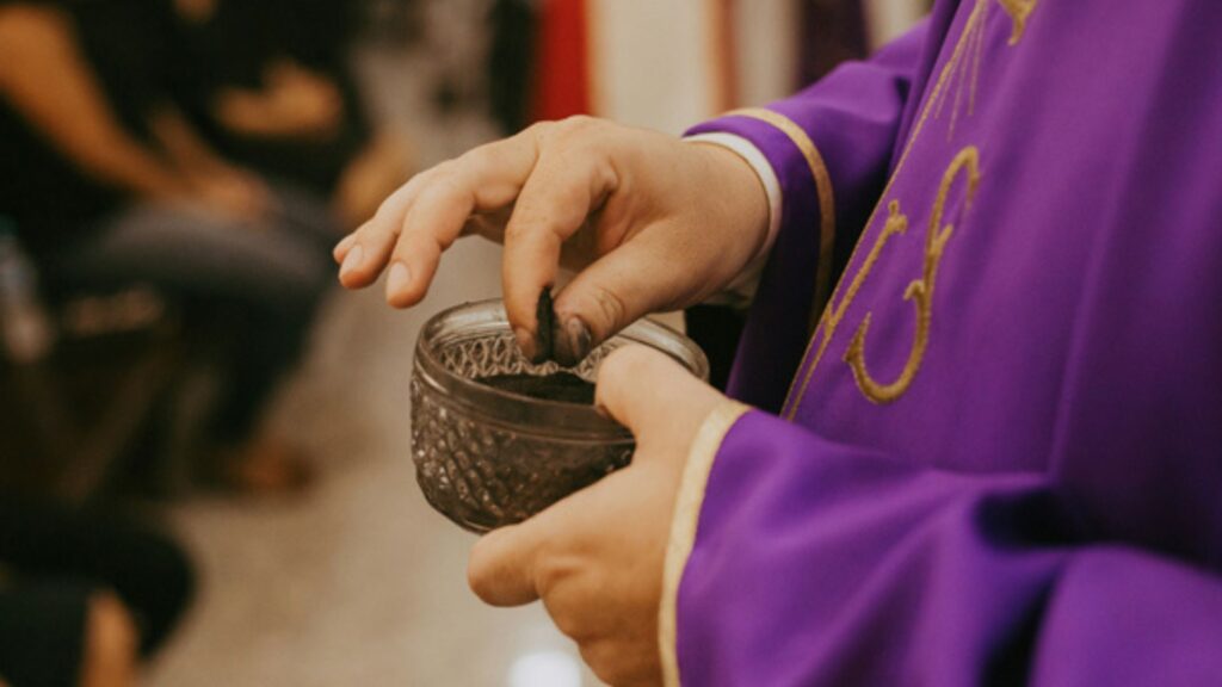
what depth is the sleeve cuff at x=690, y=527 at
68.0 cm

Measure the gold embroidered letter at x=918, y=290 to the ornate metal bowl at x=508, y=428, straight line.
16.7 cm

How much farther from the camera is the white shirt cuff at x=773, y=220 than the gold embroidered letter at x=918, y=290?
13.4 cm

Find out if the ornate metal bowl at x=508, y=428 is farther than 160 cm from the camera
no

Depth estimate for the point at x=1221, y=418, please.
64.6 cm

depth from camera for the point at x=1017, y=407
69.1 cm

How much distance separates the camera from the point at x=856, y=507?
66.9 cm

